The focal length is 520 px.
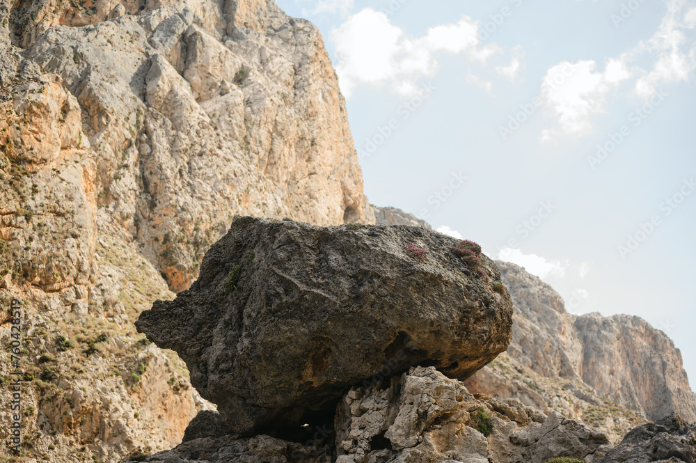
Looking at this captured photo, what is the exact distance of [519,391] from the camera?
55625mm

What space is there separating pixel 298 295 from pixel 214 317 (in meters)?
5.52

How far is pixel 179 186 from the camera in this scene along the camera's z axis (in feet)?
181

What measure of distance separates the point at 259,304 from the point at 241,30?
220 ft

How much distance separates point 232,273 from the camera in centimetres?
2280

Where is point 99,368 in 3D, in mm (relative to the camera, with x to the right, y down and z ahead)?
(-16307, 9011, 34281)

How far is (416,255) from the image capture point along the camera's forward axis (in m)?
20.8

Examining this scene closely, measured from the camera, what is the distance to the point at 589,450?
1697 centimetres

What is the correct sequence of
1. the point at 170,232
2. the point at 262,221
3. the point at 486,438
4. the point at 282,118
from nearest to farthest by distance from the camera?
the point at 486,438, the point at 262,221, the point at 170,232, the point at 282,118

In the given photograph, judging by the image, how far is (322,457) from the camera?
2094 cm

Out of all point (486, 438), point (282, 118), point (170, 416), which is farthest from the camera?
point (282, 118)

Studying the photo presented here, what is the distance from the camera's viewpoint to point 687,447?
1320 cm

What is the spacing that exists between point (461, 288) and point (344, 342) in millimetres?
5043

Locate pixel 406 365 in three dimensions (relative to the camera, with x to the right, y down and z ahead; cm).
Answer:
(230, 524, 2044)

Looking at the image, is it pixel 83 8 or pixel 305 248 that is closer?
pixel 305 248

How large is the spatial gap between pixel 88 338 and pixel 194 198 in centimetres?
2347

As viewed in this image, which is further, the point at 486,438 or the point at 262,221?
the point at 262,221

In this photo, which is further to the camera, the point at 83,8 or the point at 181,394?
the point at 83,8

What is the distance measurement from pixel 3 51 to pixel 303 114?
4292cm

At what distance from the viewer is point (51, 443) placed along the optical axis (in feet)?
98.8

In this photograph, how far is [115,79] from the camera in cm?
5559

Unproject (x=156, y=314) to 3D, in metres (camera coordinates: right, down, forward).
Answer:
(-8.51, 3.69, 23.23)

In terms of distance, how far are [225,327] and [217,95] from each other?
51.0 metres
